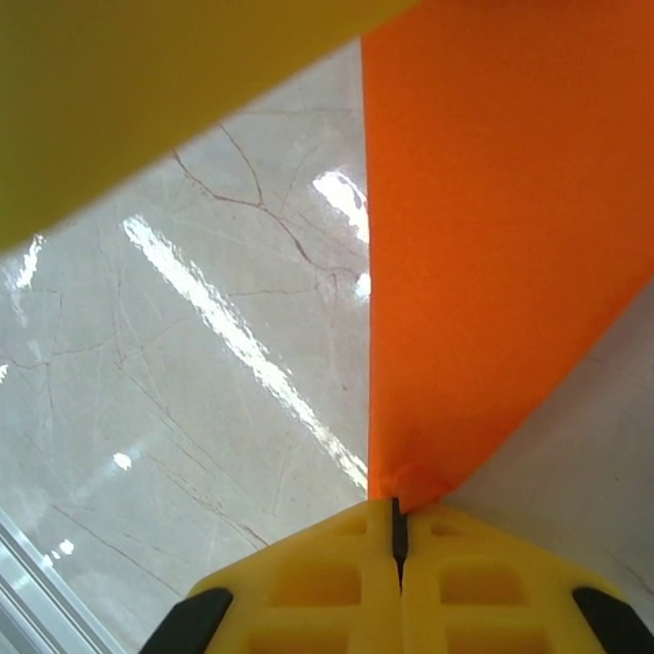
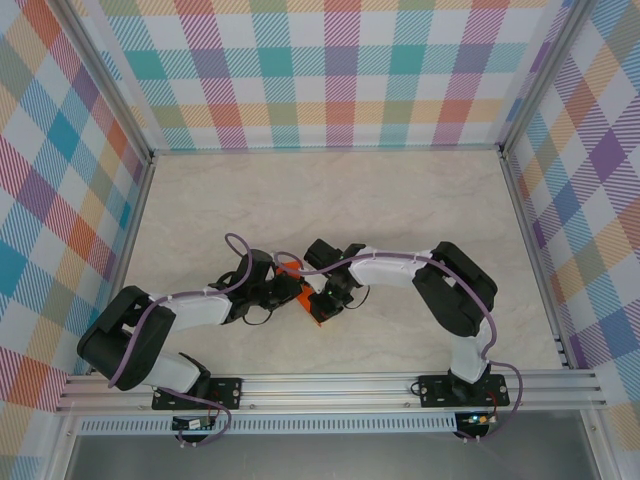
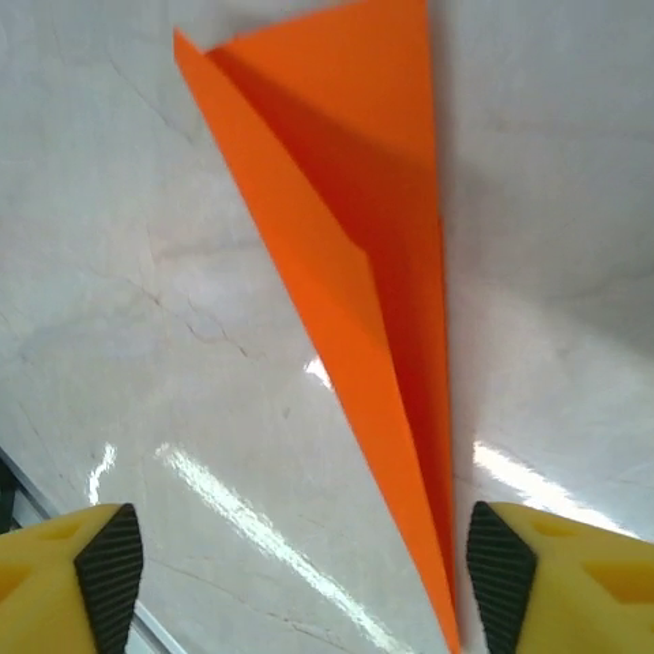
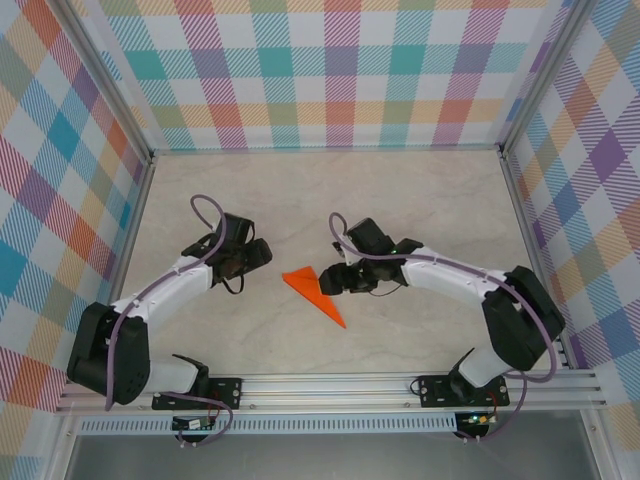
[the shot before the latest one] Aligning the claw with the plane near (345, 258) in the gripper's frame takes 1 centimetre to the right and 2 centimetres up.
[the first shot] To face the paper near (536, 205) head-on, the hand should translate 2 centimetres to the right and 6 centimetres up.
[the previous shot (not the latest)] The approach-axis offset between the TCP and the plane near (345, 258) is 9 centimetres.
